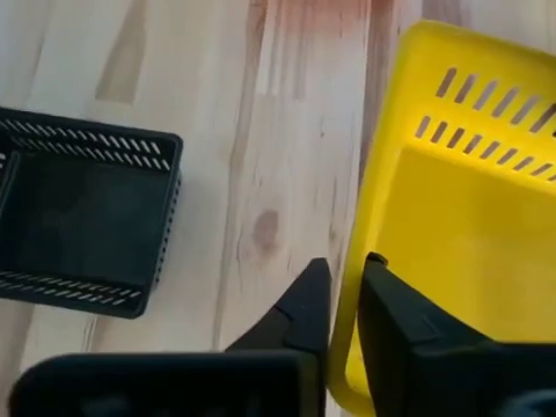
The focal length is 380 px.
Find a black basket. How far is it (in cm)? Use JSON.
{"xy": [52, 191], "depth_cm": 27.8}
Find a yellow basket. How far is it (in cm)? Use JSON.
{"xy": [521, 231], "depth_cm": 15.4}
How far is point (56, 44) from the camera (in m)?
0.303
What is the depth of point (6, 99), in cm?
29.2
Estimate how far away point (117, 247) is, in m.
0.273
